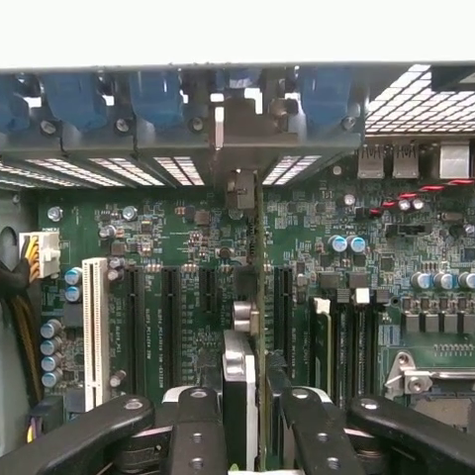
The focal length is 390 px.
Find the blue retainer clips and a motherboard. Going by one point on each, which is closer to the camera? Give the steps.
Blue retainer clips: pixel (152, 95), depth: about 9.2 cm
Motherboard: pixel (460, 248), depth: about 21.3 cm
Comparison: 9.2 < 21.3
Closer: blue retainer clips
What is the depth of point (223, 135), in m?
0.11
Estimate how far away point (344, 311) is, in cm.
20.5
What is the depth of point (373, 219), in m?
0.21
